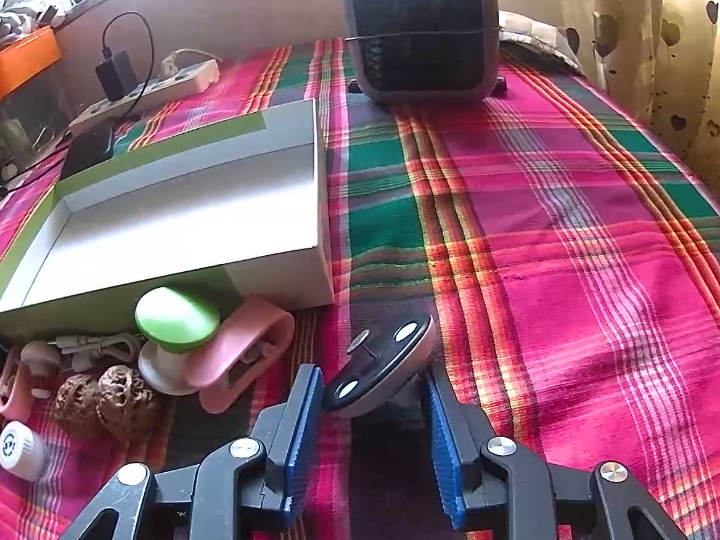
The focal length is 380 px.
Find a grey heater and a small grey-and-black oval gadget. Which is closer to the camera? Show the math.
Grey heater: at (420, 32), depth: about 23.3 cm
Small grey-and-black oval gadget: at (380, 359), depth: about 10.9 cm
Compare the depths: 10.9 < 23.3
Closer: small grey-and-black oval gadget
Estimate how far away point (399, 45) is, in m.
0.247
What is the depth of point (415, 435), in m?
0.124
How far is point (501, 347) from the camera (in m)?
0.142
